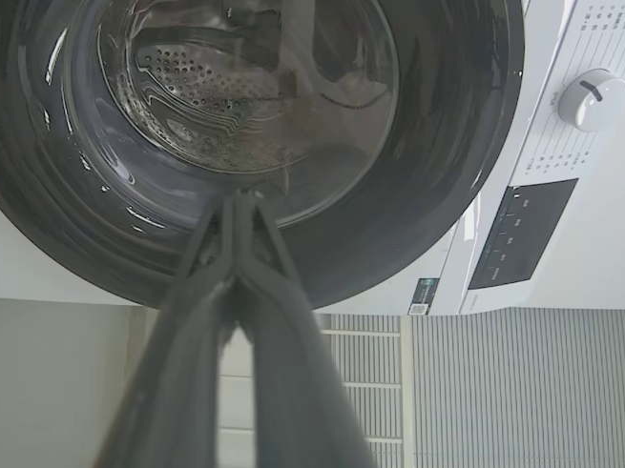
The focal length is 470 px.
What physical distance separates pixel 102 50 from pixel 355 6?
0.252m

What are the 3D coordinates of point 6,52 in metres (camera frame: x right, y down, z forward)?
(-0.264, -0.155, 0.354)

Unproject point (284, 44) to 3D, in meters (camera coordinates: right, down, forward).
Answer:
(-0.026, -0.184, 0.435)

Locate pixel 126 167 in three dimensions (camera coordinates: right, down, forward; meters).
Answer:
(-0.200, -0.071, 0.477)

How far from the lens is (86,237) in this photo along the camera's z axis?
0.463m

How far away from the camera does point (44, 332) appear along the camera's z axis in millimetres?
1045

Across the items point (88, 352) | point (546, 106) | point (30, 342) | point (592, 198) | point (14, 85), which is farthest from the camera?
point (88, 352)

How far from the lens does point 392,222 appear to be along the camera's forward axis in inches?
18.80

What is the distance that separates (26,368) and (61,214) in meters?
0.730

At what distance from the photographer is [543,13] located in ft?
1.338

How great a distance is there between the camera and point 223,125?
19.54 inches

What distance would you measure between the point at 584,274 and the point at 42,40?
2.318 ft

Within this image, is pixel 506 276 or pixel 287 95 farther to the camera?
pixel 506 276

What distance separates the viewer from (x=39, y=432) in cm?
105.6

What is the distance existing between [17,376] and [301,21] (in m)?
0.955

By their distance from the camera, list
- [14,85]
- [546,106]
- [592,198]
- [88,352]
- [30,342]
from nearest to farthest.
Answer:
[14,85] → [546,106] → [592,198] → [30,342] → [88,352]

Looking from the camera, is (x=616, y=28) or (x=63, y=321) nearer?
(x=616, y=28)

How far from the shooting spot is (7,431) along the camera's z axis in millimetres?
917

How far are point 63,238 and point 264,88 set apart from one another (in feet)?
0.860

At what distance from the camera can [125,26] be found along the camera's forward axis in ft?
1.389

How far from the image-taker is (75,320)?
121.3 centimetres

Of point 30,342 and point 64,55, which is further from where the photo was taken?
point 30,342

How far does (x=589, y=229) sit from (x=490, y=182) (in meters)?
0.191
